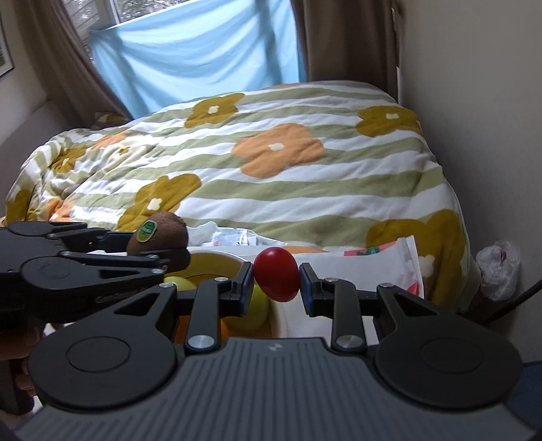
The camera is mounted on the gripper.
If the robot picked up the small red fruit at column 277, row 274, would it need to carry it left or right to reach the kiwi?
left
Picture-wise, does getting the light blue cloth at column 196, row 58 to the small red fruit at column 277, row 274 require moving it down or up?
down
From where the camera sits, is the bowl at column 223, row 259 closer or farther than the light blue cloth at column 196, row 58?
closer
